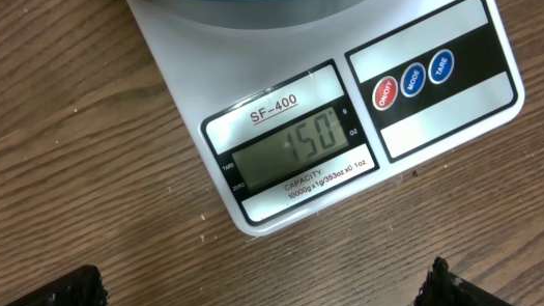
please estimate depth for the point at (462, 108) 16.0 cm
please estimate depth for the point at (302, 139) 15.8 cm
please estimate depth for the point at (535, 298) 17.3 cm
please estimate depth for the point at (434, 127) 16.0 cm
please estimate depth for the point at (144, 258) 17.4 cm
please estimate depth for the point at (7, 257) 17.5 cm
